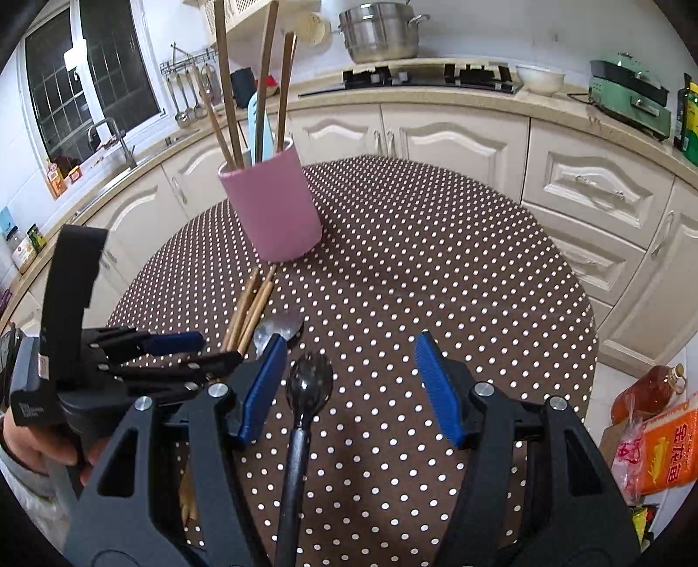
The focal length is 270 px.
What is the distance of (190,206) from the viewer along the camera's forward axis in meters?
1.071

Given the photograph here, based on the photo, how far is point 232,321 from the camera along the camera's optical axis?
221 millimetres

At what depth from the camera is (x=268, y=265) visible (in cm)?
28.3

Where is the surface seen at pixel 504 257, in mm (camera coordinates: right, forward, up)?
(147, 226, 11)

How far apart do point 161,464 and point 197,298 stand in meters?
0.251

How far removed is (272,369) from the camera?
0.098 meters

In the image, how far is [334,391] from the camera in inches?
6.76

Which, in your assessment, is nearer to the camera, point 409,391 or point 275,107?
point 409,391

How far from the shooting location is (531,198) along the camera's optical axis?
1.789 feet

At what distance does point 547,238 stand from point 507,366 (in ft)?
0.532

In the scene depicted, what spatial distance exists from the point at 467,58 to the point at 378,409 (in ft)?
4.107

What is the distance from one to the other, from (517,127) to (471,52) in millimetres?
659

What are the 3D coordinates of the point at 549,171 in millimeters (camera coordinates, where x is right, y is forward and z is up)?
(466, 470, 229)

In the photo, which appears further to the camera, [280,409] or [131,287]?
[131,287]

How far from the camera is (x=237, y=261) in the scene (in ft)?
0.985

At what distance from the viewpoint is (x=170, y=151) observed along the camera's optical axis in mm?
895

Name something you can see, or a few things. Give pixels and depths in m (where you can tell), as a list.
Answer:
- black spoon (305,401)
- silver spoon (279,329)
- pink cup (273,204): 0.235 m
- brown dotted tablecloth (436,261): 0.241 m
- bottle (650,392)

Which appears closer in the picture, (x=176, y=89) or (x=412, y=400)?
(x=412, y=400)
